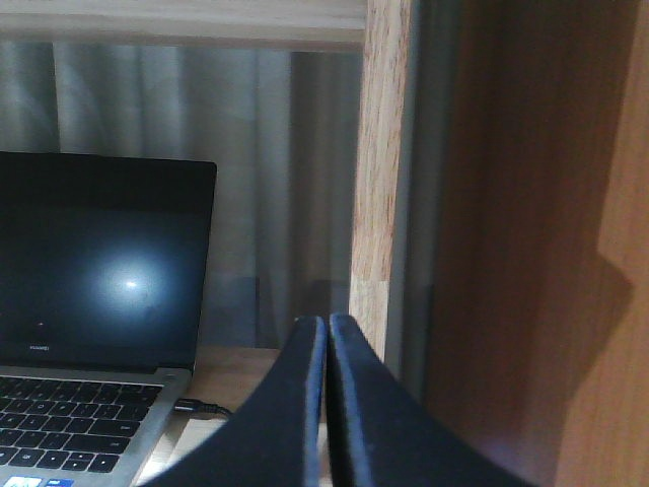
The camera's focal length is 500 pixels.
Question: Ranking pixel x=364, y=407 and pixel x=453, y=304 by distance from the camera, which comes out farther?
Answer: pixel x=453, y=304

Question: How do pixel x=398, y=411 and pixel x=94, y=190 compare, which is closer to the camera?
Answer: pixel x=398, y=411

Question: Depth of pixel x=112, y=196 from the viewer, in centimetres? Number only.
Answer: 55.3

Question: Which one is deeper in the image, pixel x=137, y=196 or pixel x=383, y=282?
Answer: pixel x=137, y=196

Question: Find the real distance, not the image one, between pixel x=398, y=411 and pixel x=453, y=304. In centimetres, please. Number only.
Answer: 60.4

